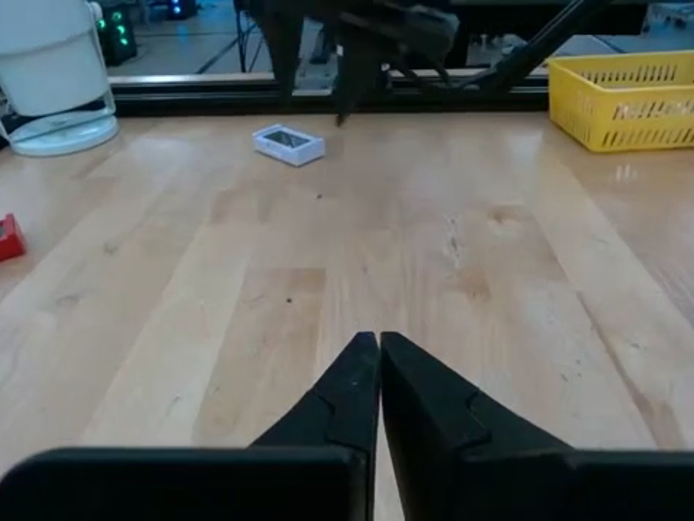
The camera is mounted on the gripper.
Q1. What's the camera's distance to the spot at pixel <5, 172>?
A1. It's roughly 40.7 cm from the lens.

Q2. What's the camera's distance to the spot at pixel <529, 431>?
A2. It's roughly 6.2 cm from the lens.

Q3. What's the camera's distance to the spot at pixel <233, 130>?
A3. It's roughly 47.5 cm from the lens.

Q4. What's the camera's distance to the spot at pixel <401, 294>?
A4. It's roughly 26.2 cm from the lens.

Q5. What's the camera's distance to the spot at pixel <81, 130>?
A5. It's roughly 44.8 cm from the lens.

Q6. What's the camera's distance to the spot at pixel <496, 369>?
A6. It's roughly 21.7 cm from the lens.

